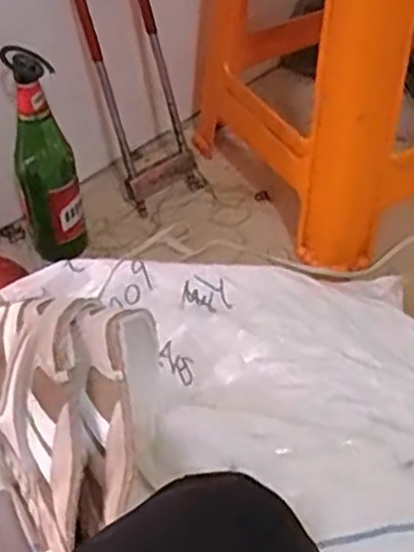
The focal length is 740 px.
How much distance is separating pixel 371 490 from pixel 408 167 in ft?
1.368

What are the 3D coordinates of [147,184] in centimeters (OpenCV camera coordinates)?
(-8.2, -12.6, 101.1)

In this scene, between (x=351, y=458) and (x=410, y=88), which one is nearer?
(x=351, y=458)

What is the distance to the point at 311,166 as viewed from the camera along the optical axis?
0.888m

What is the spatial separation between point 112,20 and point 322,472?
0.663 m

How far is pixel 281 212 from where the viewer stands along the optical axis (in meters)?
1.024

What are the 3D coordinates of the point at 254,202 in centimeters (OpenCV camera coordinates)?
(6.8, -10.5, 103.9)

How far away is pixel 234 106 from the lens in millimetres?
1088

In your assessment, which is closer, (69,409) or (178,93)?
(69,409)

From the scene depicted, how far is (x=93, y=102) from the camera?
1127mm

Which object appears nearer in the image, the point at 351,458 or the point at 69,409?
the point at 69,409

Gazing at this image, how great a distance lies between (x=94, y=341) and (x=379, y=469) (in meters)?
0.295

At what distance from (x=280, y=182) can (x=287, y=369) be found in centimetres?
36.9

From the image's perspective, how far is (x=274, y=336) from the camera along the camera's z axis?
0.746m

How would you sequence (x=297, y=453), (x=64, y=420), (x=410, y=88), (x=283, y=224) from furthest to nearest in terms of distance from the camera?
(x=410, y=88) > (x=283, y=224) > (x=297, y=453) > (x=64, y=420)

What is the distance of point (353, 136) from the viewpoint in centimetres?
85.4

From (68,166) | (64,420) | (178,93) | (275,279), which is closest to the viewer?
(64,420)

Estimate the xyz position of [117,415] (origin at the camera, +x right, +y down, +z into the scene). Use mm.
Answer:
(-64, 99, 540)

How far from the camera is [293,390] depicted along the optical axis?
2.307 ft

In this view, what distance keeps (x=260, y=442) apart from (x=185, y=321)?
0.508ft

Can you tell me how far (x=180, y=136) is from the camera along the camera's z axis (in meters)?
1.022

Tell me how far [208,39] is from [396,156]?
0.361m

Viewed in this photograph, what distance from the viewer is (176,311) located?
76.8 centimetres
